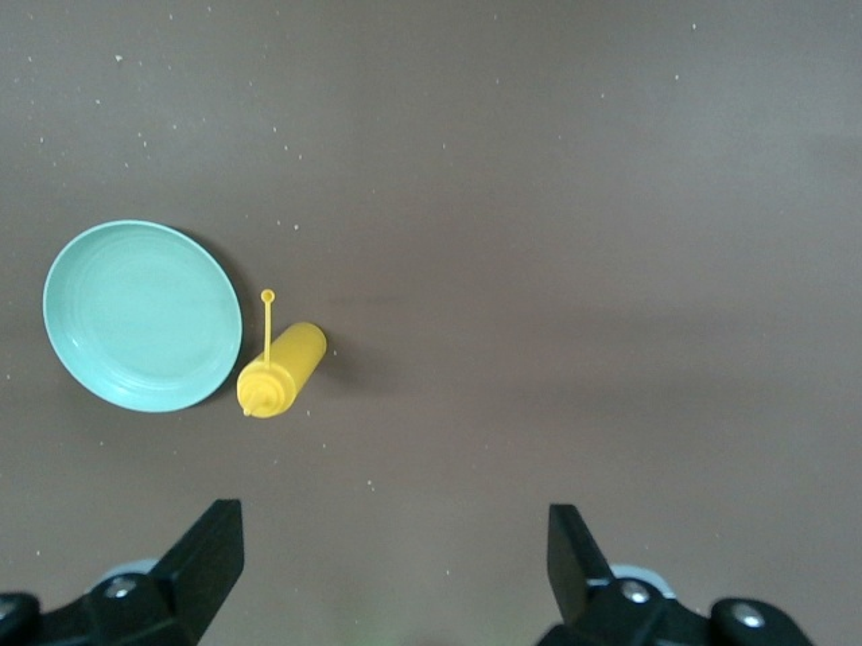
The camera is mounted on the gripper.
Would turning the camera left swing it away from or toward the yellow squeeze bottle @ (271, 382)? toward
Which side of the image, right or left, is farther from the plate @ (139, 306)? right
